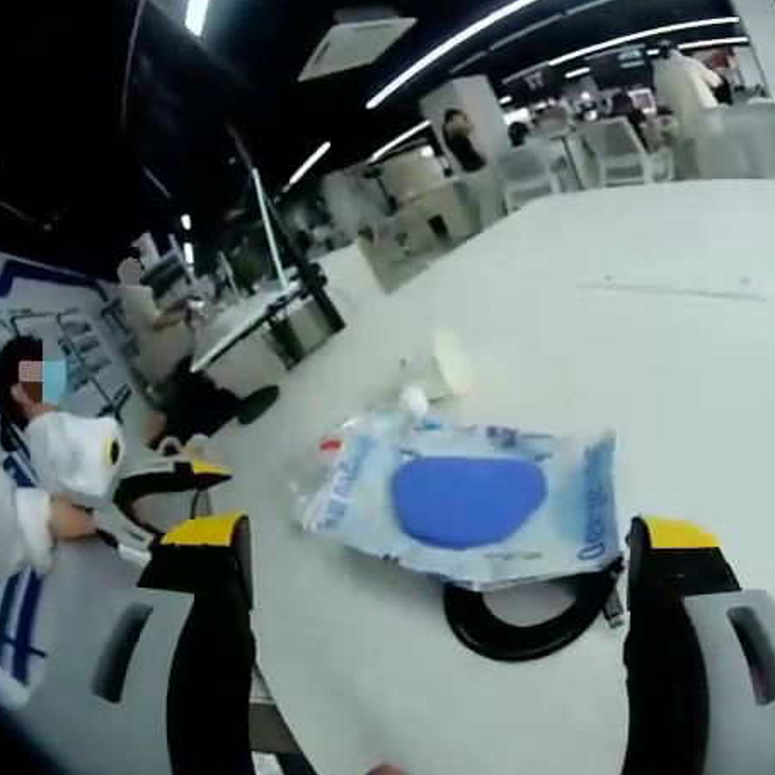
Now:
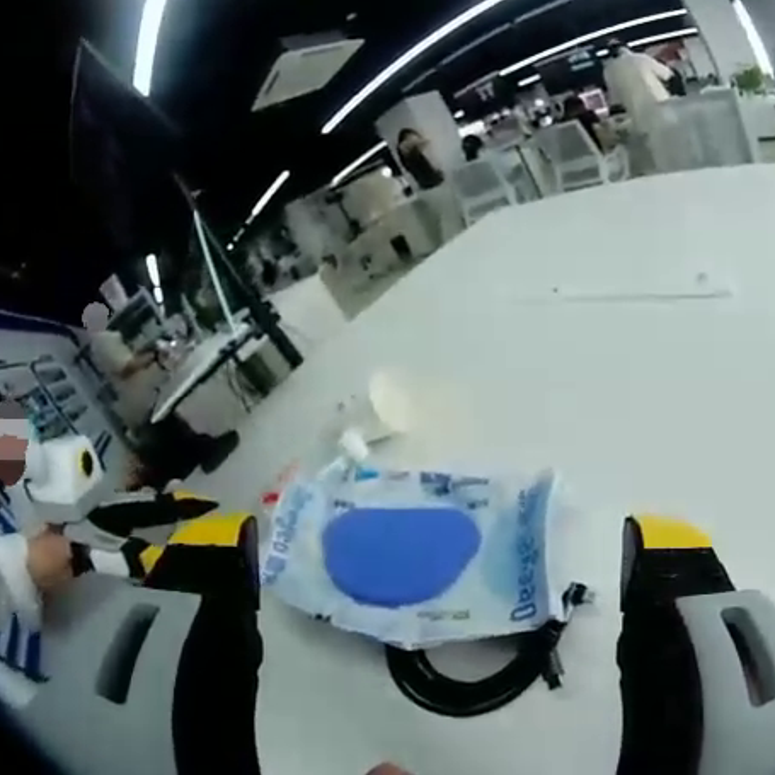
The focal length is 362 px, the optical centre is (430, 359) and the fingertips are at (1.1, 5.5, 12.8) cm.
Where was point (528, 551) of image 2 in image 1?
[596, 497]
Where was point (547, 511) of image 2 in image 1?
[613, 464]
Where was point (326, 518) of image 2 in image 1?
[393, 465]
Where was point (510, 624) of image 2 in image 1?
[578, 563]
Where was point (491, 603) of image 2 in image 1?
[559, 545]
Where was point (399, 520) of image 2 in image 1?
[467, 468]
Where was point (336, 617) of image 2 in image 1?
[405, 558]
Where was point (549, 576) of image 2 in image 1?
[617, 519]
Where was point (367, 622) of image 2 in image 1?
[437, 562]
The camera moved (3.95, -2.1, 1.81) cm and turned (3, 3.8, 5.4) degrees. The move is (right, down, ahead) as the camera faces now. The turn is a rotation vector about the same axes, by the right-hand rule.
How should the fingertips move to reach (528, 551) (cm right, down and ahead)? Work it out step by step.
Same point in image 1: (596, 497)
Lens distortion: too large to triangulate
Estimated depth: about 16.9 cm
Right of the camera: about 5.2 cm
Down from the camera: about 10.3 cm
Offset = (right, down, depth) - fingertips = (5.2, 10.3, 16.9) - (1.1, 5.5, 12.8) = (4.1, 4.8, 4.1) cm
Is that point where the fingertips would close? no
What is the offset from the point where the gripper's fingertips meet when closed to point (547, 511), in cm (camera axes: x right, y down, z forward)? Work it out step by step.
Same point in image 1: (613, 464)
Lens distortion: too large to triangulate
Estimated depth: about 17.9 cm
Right of the camera: about 6.4 cm
Down from the camera: about 8.4 cm
Offset = (right, down, depth) - fingertips = (6.4, 8.4, 17.9) - (1.1, 5.5, 12.8) = (5.3, 2.9, 5.1) cm
Is that point where the fingertips would close? no
